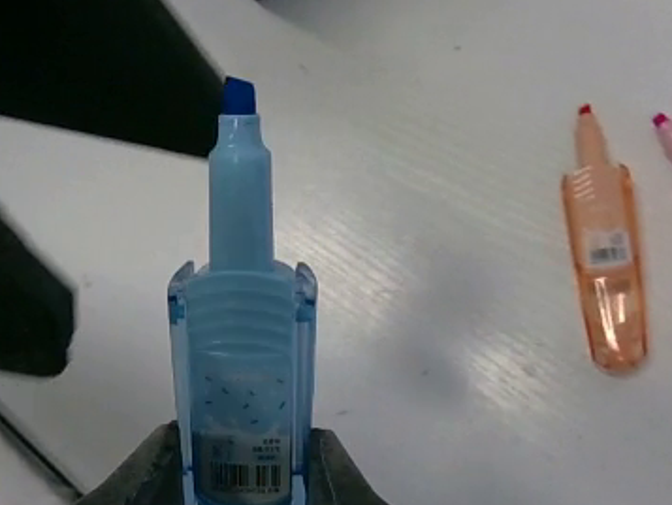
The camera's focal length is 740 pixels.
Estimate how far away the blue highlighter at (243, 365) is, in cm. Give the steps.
Actual span: about 2.5 cm
Edge pixels: (174, 365), (313, 365)
Span in the image = 313 - 174 = 139 px
Depth = focal length * actual span / span in the image = 740 * 2.5 / 139 = 13.3 cm
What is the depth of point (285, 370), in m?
0.131
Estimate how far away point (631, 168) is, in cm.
30.4
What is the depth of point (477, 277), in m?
0.321
